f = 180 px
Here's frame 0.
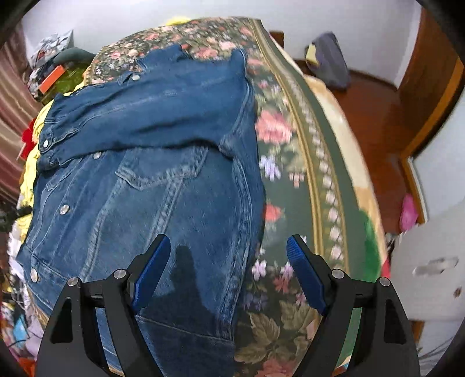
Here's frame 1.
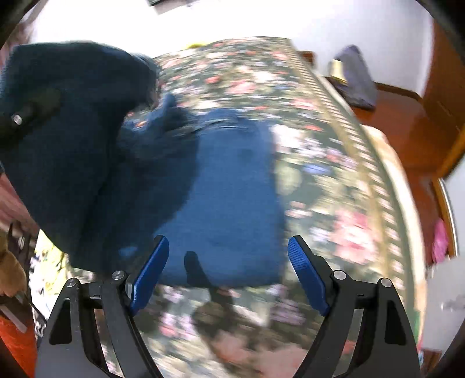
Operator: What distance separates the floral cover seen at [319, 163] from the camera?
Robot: Approximately 19.9 centimetres
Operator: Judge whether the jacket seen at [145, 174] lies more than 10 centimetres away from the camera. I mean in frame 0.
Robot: Yes
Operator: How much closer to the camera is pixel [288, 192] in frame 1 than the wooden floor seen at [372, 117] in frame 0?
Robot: 68.1 centimetres
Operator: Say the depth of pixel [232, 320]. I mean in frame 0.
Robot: Approximately 10.5 centimetres
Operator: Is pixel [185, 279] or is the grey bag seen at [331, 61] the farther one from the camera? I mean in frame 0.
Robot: The grey bag seen at [331, 61]
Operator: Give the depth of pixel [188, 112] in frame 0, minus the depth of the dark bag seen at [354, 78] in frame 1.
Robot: -58.5 centimetres
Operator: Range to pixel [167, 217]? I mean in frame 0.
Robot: Approximately 15.5 centimetres
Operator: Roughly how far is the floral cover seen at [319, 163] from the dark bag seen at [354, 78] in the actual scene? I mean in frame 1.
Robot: Approximately 120.0 centimetres
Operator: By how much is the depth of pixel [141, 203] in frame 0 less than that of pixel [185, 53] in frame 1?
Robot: 35.7 centimetres
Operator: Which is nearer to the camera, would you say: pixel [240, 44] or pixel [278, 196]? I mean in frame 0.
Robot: Pixel [278, 196]
